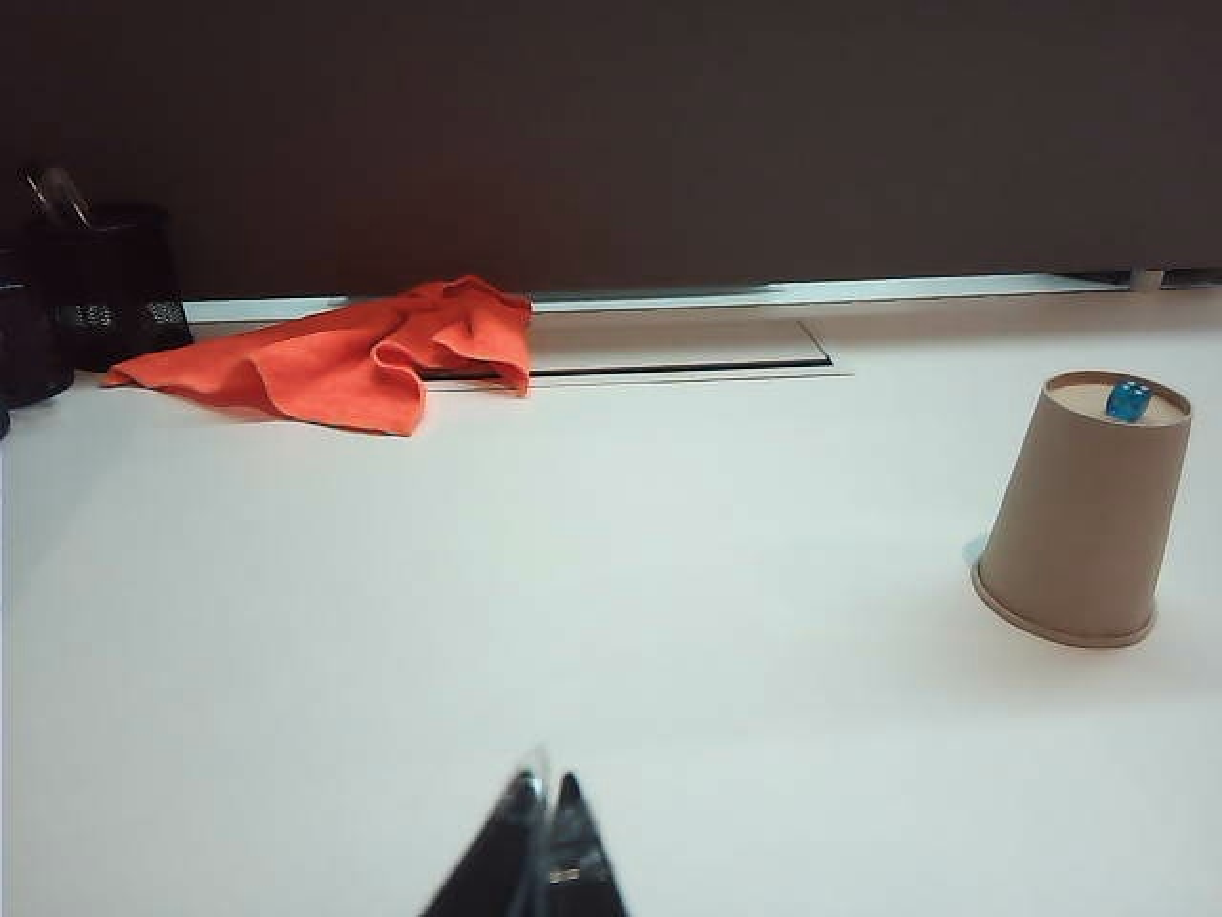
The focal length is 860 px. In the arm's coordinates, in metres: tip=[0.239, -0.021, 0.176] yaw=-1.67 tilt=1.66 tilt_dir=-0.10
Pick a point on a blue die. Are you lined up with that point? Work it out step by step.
Blue die: pixel (1131, 404)
Spot straight below the gripper: below the picture
Error right in the picture ~ 0.192 m
Error up in the picture ~ 0.237 m
Picture right, in the arm's axes = (cos(yaw), sin(yaw)) = (cos(-1.67), sin(-1.67)) = (-0.099, -0.995)
Picture up, in the arm's axes = (-sin(yaw), cos(yaw)) = (0.995, -0.099)
Move = error right * picture right + error up * picture up = 0.192 * (-0.099, -0.995) + 0.237 * (0.995, -0.099) = (0.217, -0.215) m
Goal = tip + move = (0.239, -0.021) + (0.217, -0.215) = (0.456, -0.236) m
Length of the move = sqrt(0.217**2 + (-0.215)**2) = 0.305 m
Lined up (within 0.02 m)? 0.305 >= 0.02, so no
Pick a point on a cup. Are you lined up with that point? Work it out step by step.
Cup: pixel (1081, 512)
Spot straight below the gripper: below the picture
Error right in the picture ~ 0.174 m
Error up in the picture ~ 0.226 m
Picture right, in the arm's axes = (cos(yaw), sin(yaw)) = (cos(-1.67), sin(-1.67)) = (-0.099, -0.995)
Picture up, in the arm's axes = (-sin(yaw), cos(yaw)) = (0.995, -0.099)
Move = error right * picture right + error up * picture up = 0.174 * (-0.099, -0.995) + 0.226 * (0.995, -0.099) = (0.208, -0.196) m
Goal = tip + move = (0.239, -0.021) + (0.208, -0.196) = (0.447, -0.217) m
Length of the move = sqrt(0.208**2 + (-0.196)**2) = 0.286 m
Lined up (within 0.02 m)? 0.286 >= 0.02, so no
